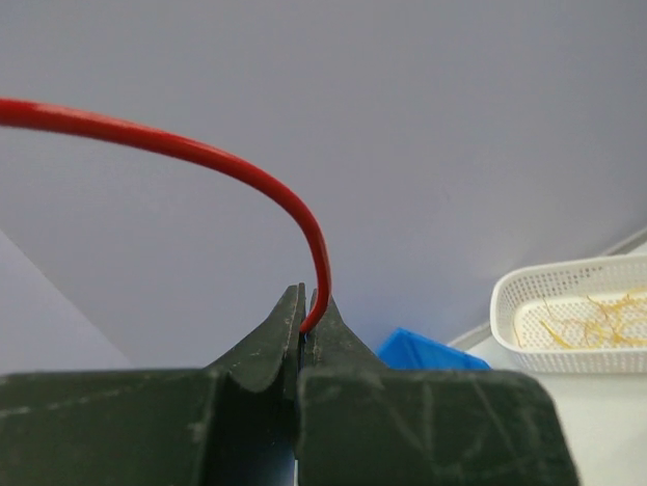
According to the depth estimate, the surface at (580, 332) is 77 cm from the camera.
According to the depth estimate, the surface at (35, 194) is 58 cm from the camera.
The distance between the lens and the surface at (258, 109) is 63 cm.
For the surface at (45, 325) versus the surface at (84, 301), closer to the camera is the surface at (45, 325).
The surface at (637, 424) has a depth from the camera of 61 cm.
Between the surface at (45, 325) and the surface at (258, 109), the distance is 43 cm.
